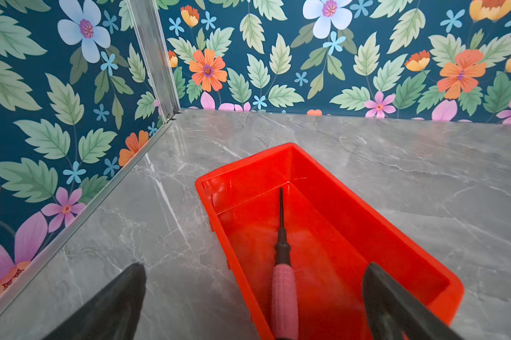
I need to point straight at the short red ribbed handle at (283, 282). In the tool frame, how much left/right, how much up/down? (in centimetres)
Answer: Go 2.5 cm to the right and 8.9 cm down.
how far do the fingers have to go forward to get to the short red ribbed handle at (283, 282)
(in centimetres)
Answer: 5.8 cm.
